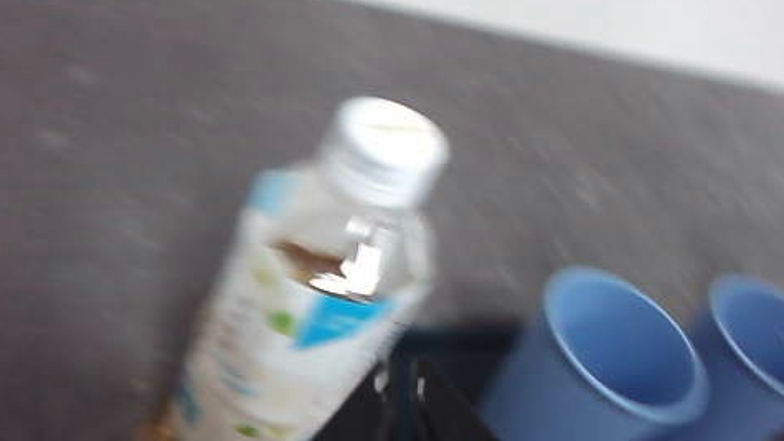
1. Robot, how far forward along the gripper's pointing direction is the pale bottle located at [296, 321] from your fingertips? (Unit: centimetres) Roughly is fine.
9 cm
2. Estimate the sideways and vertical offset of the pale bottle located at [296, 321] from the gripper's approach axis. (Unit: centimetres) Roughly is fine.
3 cm to the left, then 4 cm down
